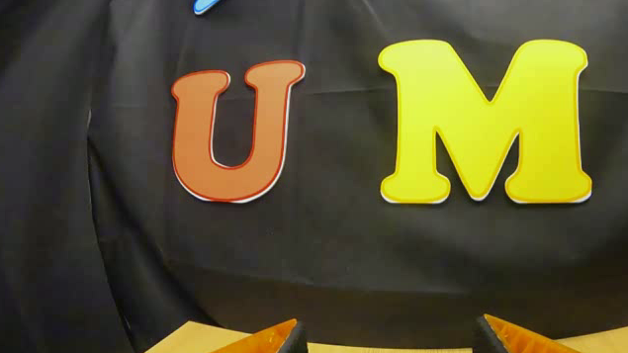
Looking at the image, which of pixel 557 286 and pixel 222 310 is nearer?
pixel 557 286

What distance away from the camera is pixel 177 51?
57.1cm

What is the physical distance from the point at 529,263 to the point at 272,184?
451 millimetres

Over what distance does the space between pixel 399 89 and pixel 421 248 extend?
28.2cm

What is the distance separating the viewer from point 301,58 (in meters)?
0.490

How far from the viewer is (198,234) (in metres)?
0.591

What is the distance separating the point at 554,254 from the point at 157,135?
781mm

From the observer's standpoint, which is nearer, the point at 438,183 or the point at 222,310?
the point at 438,183

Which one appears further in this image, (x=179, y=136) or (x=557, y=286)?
(x=179, y=136)

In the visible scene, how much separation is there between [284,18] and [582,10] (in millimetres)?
530

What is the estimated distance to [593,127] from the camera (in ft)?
1.144

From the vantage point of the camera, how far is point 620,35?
0.301 m

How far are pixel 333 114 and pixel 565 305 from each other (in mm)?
563

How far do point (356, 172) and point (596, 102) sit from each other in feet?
1.387

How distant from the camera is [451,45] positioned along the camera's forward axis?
410mm

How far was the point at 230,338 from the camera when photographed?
0.547 m

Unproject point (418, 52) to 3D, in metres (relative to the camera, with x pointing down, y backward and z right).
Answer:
(-0.216, -0.428, 0.150)

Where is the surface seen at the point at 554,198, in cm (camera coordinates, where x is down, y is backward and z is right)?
(4.2, -38.2, 36.4)

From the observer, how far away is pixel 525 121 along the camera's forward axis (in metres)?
0.387

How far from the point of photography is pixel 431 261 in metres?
0.456

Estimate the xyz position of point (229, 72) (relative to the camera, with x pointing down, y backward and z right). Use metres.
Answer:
(-0.207, -0.535, -0.161)
